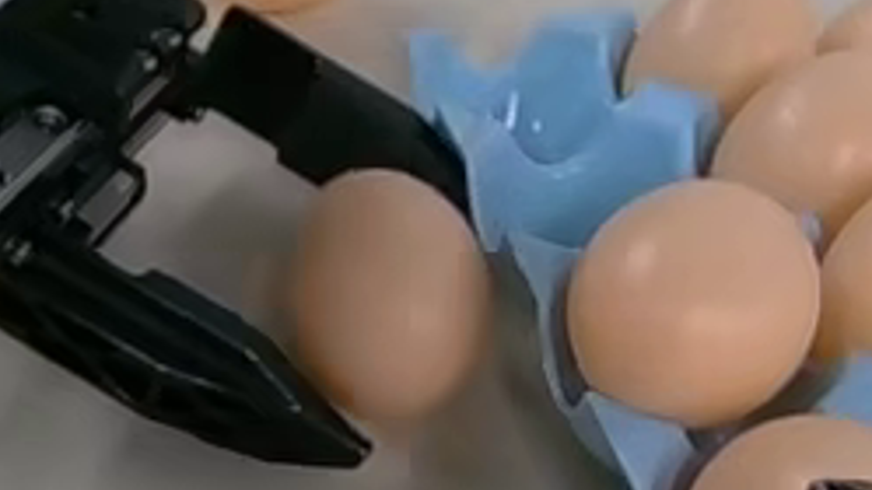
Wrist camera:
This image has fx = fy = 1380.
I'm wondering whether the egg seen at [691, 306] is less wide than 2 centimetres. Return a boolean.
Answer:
false
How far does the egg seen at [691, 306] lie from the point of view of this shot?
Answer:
22.0 centimetres
